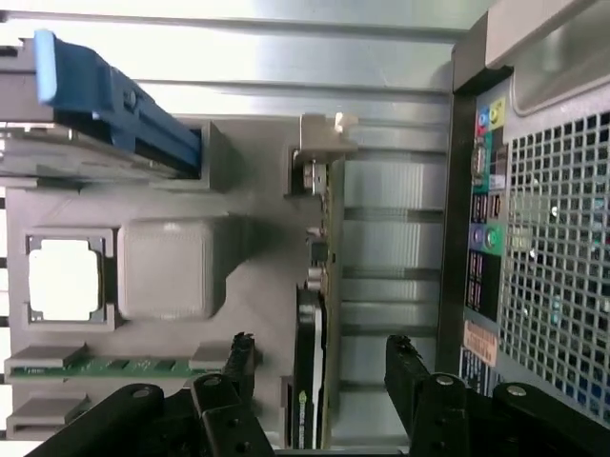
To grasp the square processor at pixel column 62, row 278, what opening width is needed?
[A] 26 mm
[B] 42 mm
B

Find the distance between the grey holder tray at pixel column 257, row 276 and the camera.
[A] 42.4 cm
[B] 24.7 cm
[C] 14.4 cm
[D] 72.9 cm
B

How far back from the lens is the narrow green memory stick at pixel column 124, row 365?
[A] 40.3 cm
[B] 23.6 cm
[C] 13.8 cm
B

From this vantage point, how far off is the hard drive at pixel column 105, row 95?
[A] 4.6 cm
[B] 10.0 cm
B

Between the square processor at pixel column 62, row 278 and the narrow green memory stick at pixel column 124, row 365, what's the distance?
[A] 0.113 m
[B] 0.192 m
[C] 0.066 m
C

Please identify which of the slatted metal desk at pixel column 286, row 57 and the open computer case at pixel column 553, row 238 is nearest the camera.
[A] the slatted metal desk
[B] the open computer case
B

